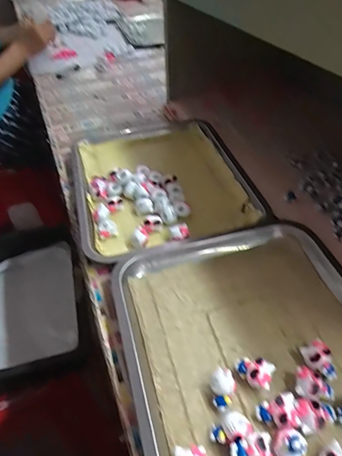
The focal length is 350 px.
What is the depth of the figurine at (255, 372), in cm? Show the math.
Edges: (234, 369), (276, 369)
Actual size ≈ 3.9 cm
Size in pixels = 276 − 234 = 42 px
Depth = focal length × actual size / size in pixels = 350 × 3.9 / 42 = 32.5 cm
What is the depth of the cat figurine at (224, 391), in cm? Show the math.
Edges: (227, 368), (216, 409)
Actual size ≈ 3.9 cm
Size in pixels = √((227 − 216)² + (409 − 368)²) = 42 px
Depth = focal length × actual size / size in pixels = 350 × 3.9 / 42 = 32.5 cm
